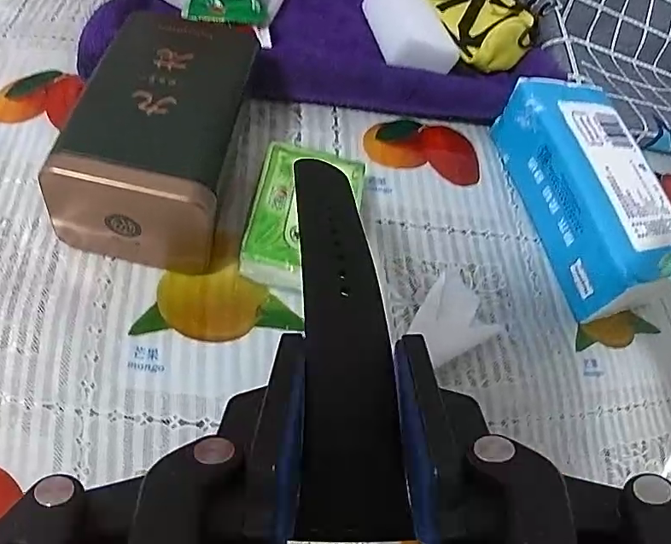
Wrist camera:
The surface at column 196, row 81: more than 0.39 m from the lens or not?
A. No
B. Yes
A
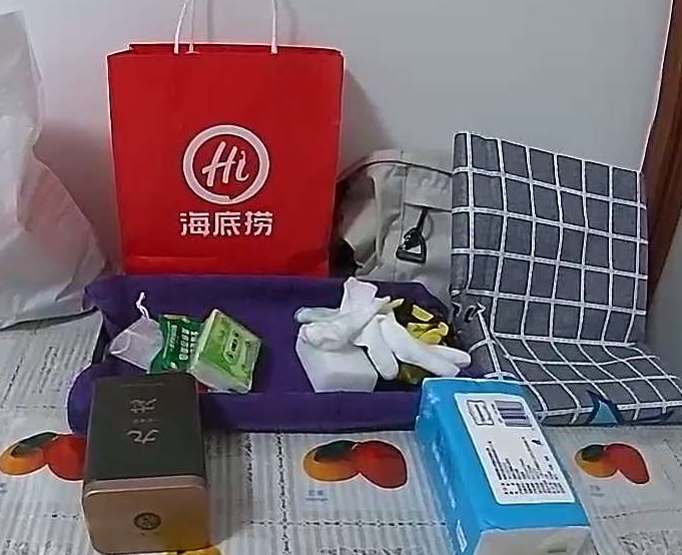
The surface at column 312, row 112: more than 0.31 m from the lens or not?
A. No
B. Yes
B
